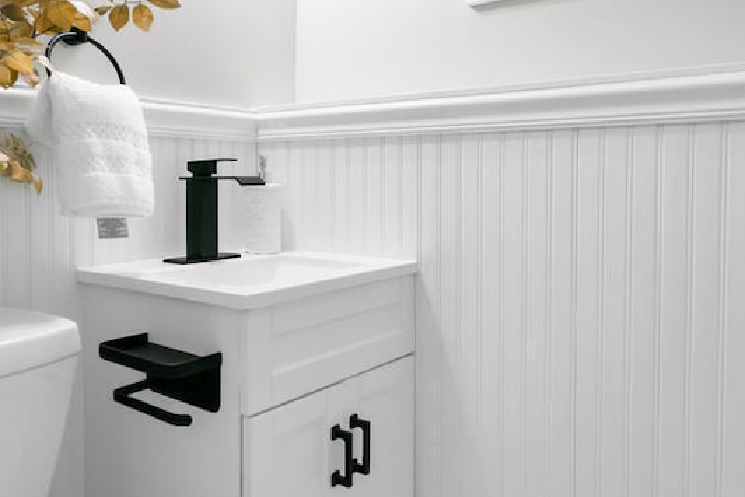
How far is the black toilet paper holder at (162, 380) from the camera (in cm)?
106.3
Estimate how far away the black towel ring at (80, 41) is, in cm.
126.8
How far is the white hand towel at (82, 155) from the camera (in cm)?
107.1
